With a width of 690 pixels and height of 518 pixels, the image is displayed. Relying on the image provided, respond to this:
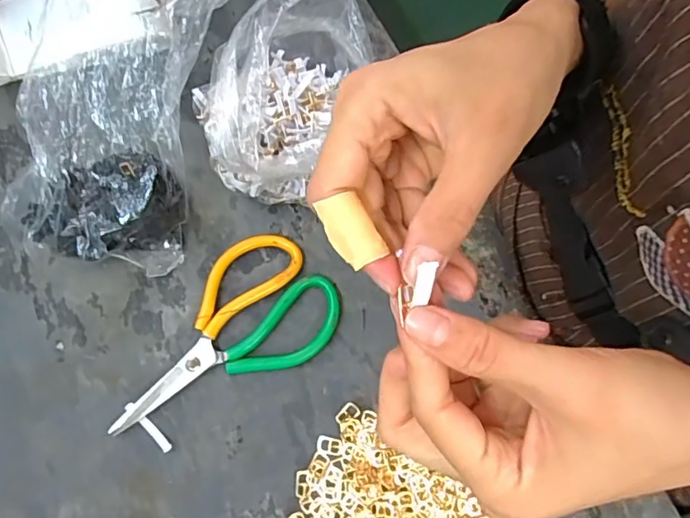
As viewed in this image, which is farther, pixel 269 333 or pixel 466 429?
pixel 269 333

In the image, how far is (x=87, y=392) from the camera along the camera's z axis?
40.2 cm

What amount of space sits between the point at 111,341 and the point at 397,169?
299 millimetres

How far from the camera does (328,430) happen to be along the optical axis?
407mm

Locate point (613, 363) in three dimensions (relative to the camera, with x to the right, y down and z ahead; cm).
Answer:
(8.6, 3.4, 18.4)

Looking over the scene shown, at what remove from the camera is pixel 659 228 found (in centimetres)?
27.5

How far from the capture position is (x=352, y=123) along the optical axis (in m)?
0.191

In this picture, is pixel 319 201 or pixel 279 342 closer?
pixel 319 201

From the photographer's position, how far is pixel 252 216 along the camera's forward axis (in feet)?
1.476

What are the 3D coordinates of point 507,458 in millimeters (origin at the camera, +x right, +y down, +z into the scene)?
(55, 69, 193)

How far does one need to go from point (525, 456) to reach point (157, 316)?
31.7 cm

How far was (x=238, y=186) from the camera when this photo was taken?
42.5cm

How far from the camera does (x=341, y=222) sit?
191 mm

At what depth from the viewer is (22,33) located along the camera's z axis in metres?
0.451

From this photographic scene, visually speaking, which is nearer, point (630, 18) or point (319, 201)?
point (319, 201)

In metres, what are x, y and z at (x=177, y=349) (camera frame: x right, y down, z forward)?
(-0.134, 0.072, 0.417)

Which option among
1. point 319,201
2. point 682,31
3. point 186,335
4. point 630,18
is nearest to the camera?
point 319,201

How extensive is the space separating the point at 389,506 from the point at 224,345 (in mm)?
169

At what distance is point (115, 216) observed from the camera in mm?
383

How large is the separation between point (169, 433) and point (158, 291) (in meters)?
0.112

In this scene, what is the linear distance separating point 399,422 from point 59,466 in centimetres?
30.4

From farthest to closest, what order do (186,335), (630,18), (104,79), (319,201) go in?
1. (186,335)
2. (104,79)
3. (630,18)
4. (319,201)

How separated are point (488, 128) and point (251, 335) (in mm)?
282
